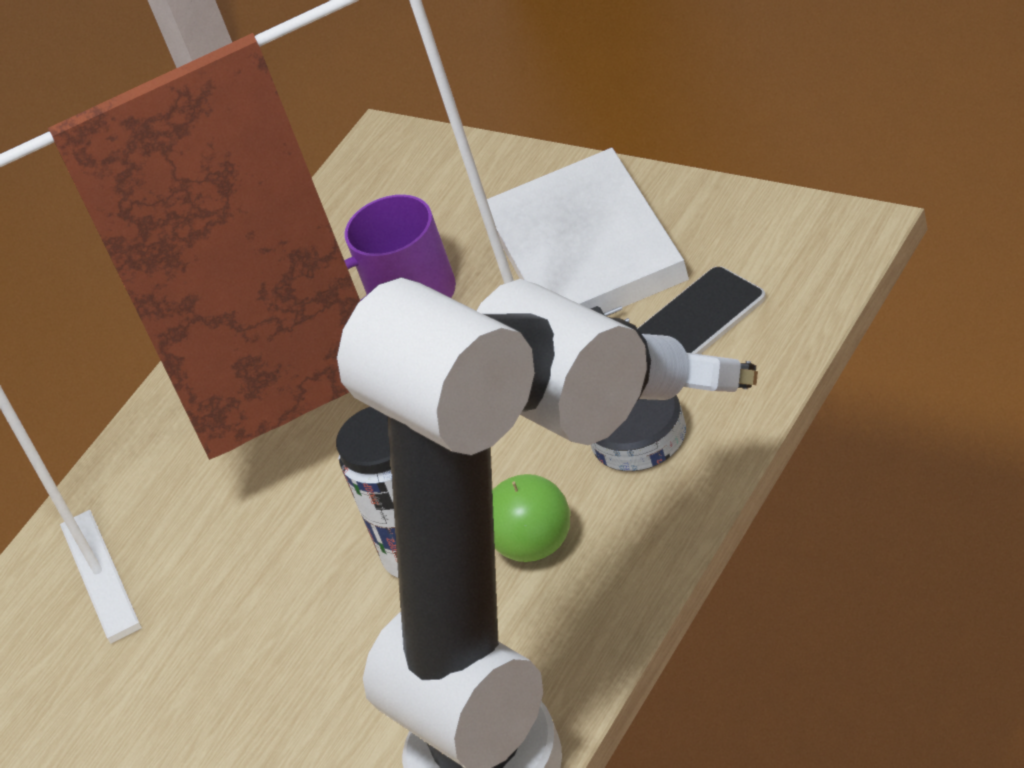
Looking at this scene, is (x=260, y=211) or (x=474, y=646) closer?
(x=474, y=646)

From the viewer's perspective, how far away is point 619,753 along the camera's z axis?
286.7cm

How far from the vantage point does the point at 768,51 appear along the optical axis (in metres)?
3.761

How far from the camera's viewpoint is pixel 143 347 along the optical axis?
3.622m

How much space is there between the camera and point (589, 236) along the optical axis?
224.6 centimetres

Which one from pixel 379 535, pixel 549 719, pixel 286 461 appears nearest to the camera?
pixel 549 719

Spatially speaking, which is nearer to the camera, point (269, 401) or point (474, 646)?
point (474, 646)

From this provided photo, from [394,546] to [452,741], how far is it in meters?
0.288

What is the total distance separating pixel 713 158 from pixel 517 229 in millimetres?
1377

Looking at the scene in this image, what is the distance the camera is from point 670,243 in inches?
87.05

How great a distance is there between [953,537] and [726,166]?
0.835 meters

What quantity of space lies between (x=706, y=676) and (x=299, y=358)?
1.040 m

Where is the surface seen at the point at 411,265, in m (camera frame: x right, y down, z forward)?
(-0.094, -0.111, 2.217)

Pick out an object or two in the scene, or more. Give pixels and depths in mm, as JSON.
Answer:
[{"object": "phone", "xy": [706, 310], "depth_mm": 2163}]

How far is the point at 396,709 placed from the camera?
1780 millimetres

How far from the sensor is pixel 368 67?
3.995 m

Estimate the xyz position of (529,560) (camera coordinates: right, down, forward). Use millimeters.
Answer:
(15, 148, 1989)

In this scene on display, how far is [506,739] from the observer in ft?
5.850
